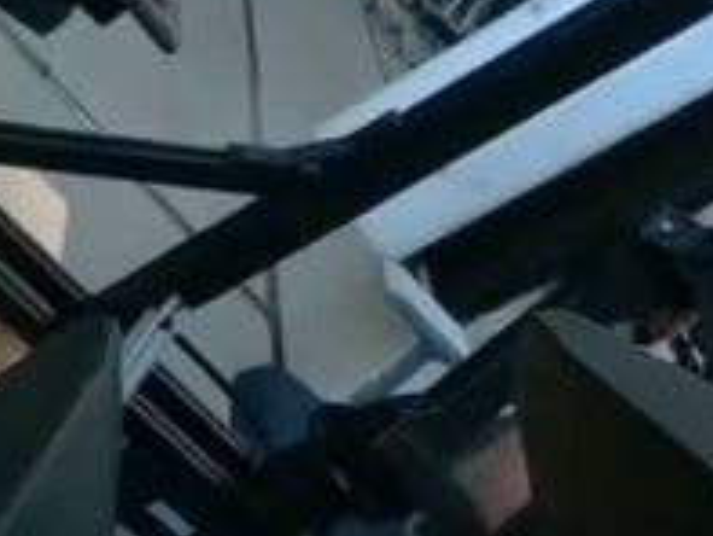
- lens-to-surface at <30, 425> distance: 80 millimetres.
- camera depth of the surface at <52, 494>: 78 millimetres.
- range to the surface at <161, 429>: 870 millimetres.
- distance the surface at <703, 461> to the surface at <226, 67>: 4273 millimetres.
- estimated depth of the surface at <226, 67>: 4255 millimetres.
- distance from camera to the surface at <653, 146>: 4515 millimetres.
